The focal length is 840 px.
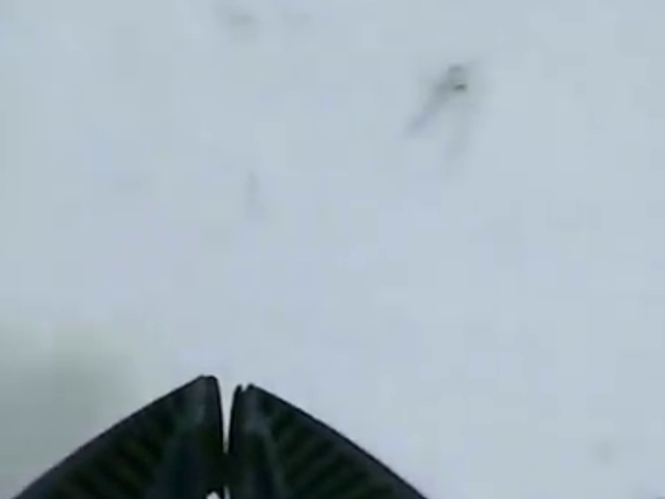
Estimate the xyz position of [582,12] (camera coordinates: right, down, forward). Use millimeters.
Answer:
(50, -47, 173)

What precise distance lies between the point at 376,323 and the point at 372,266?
1.2cm

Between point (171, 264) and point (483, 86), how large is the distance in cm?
7.2

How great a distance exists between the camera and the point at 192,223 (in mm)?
165

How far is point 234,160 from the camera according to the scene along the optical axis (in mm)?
166

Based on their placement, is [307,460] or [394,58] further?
[394,58]

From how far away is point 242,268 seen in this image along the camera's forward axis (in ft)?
0.546

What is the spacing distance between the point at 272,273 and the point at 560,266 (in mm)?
58

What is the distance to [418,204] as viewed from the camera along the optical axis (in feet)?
0.557

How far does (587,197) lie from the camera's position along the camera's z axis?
0.173 meters

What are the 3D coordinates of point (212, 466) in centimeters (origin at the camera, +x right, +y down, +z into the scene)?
(-1.8, 3.2, 12.1)

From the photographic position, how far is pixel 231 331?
0.544 ft

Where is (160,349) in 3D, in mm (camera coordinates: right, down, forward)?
(-34, 20, 164)

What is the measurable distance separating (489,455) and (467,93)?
0.073 meters

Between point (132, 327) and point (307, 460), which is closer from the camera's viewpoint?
point (307, 460)

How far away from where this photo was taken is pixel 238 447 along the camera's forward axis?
122 mm

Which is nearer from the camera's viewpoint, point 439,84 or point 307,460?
point 307,460

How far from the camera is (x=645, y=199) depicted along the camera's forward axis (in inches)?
6.87

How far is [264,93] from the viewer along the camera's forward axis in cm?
16.7

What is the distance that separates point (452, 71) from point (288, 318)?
0.194 feet
